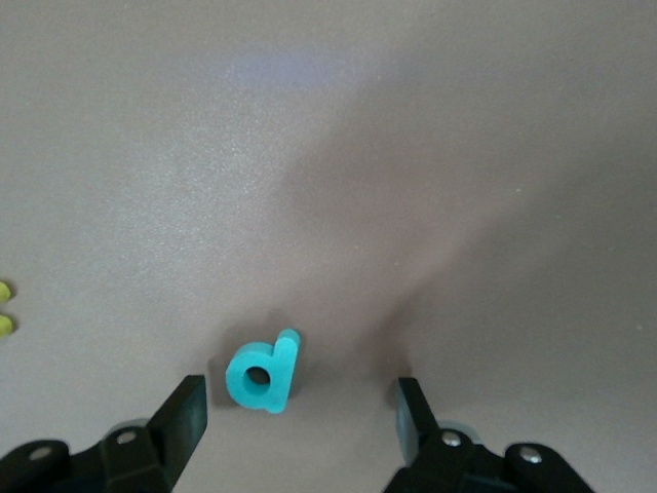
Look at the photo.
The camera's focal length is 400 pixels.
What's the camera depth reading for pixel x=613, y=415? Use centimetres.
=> roughly 14.5 centimetres
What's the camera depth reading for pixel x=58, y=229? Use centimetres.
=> roughly 15.0 centimetres
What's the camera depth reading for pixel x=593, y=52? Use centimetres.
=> roughly 12.3 centimetres
